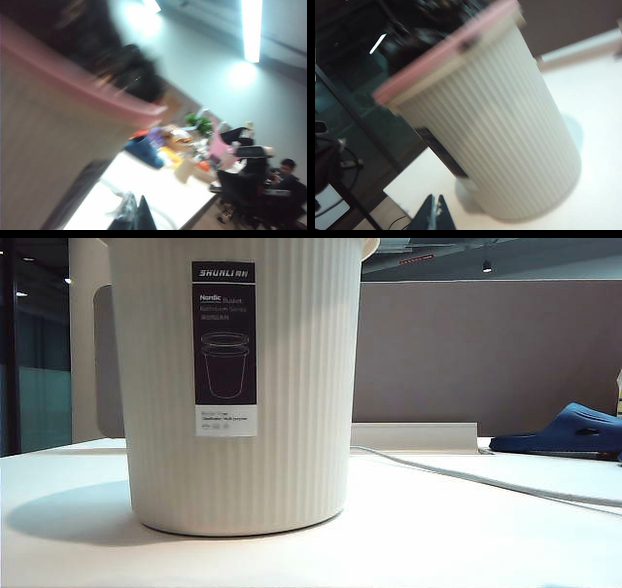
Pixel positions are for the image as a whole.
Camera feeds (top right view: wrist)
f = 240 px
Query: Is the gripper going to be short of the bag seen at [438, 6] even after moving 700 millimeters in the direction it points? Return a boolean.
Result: false
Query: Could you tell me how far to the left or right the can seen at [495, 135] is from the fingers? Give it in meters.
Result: 0.056 right
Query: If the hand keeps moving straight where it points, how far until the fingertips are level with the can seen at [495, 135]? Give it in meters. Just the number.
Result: 0.178
